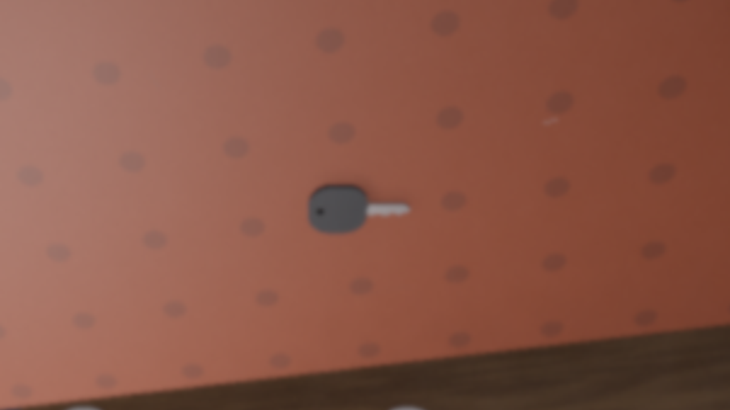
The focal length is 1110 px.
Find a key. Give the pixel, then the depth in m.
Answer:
(345, 207), 0.521 m

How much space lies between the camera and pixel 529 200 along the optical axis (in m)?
0.532

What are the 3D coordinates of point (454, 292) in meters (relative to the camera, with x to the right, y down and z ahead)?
(0.045, 0.044, 0.567)

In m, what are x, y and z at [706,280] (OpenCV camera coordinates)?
(0.171, 0.038, 0.577)

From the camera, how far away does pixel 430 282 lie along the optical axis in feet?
1.841

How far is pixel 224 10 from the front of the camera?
1.484 ft

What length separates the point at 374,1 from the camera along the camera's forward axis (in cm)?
45.7

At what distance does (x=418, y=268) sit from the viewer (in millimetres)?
554

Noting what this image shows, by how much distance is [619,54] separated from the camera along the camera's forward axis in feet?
1.593

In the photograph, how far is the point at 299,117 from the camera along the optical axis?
48.9cm

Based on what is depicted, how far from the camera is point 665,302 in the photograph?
1.919 feet
